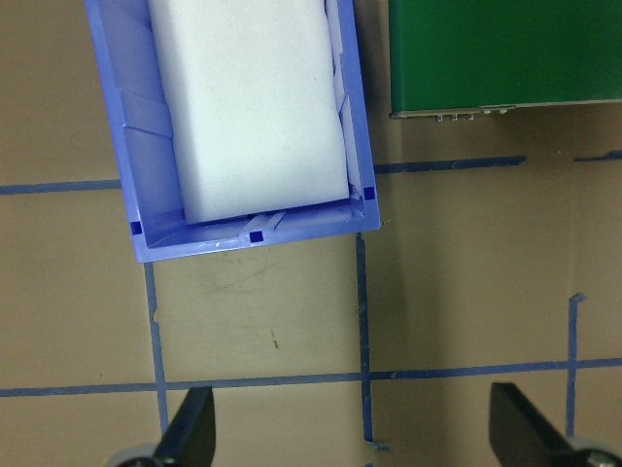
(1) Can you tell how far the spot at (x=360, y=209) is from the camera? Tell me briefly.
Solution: Looks like 381 mm.
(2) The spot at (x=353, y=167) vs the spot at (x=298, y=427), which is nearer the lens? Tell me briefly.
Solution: The spot at (x=353, y=167), by the look of it.
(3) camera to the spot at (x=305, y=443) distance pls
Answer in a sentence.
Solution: It's roughly 538 mm from the lens.
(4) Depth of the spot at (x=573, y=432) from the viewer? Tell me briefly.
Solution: Maybe 529 mm.
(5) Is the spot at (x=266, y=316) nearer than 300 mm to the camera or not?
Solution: No
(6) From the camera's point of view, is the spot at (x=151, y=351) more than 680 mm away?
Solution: No
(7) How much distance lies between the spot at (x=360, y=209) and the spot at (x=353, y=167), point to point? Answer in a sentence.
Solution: I get 41 mm.
